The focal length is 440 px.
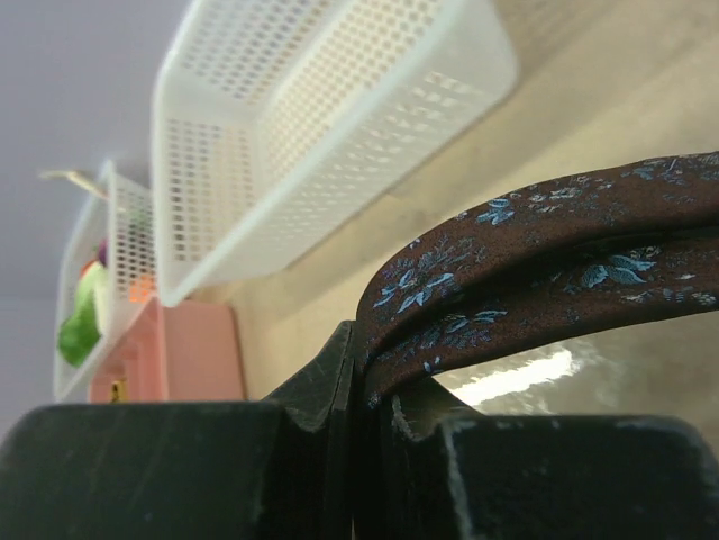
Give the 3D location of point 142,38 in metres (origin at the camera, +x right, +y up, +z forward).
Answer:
(-0.236, 0.248, 0.454)

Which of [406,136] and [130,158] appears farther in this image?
[130,158]

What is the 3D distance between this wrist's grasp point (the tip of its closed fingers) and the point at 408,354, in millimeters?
56

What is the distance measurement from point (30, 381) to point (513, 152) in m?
0.95

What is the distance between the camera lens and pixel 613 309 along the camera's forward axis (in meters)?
0.09

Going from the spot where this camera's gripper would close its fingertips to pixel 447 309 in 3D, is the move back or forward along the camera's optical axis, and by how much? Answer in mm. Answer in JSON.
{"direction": "back", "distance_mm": 51}

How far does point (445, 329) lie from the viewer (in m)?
0.10

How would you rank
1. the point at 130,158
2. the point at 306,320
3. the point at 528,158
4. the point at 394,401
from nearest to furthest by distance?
the point at 394,401, the point at 528,158, the point at 306,320, the point at 130,158

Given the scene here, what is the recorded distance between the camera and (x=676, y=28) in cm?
20.3

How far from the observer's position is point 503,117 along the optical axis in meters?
0.27

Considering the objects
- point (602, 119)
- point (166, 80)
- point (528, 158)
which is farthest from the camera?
point (166, 80)

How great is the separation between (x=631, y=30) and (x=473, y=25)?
0.10 m

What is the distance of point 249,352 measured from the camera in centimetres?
46.3

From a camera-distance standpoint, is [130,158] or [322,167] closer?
[322,167]

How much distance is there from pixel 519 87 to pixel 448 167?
0.206 feet

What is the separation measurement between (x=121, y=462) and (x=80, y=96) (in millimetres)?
603

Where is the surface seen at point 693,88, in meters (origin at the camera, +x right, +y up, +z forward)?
(0.146, 0.084, 0.195)

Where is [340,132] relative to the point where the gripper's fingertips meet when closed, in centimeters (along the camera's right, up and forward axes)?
(-1.2, 8.6, 6.0)

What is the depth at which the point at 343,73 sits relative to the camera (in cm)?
38.4

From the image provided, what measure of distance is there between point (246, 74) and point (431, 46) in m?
0.33

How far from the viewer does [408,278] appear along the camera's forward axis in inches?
4.09

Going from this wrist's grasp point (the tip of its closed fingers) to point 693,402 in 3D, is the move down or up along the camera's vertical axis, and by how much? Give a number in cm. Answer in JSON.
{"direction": "down", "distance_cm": 3.4}

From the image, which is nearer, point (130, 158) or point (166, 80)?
point (166, 80)

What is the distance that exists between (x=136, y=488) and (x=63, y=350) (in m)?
0.77

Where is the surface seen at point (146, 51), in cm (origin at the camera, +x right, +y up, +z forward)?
(-23.7, 24.1, 46.7)

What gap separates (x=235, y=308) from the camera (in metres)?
0.50

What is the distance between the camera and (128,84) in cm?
49.9
